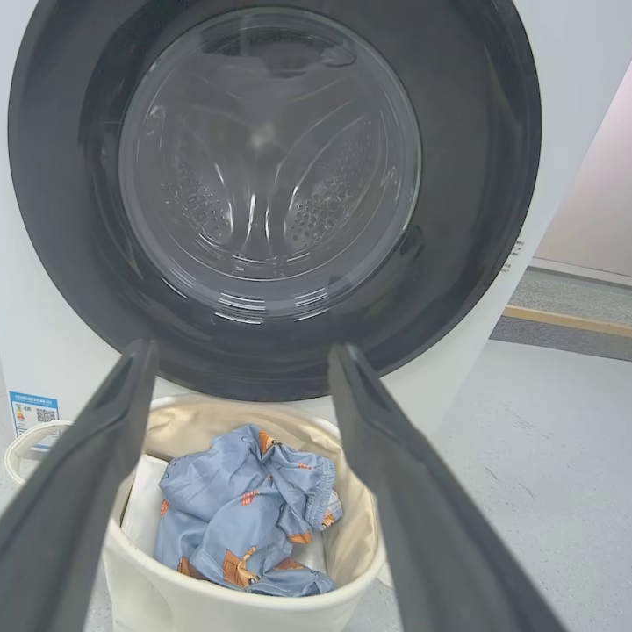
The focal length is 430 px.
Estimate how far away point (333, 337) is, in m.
0.501
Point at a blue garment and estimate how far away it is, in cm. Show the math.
Location: (253, 503)
Opposite edges: (163, 501), (341, 516)
Size in pixels = √((341 − 163)² + (516 − 501)²) = 179 px
Real size ≈ 20.1 cm
Depth = focal length × real size ÷ size in pixels = 430 × 20.1 ÷ 179 = 48.3 cm
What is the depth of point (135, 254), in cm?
48.6
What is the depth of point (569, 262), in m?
1.536
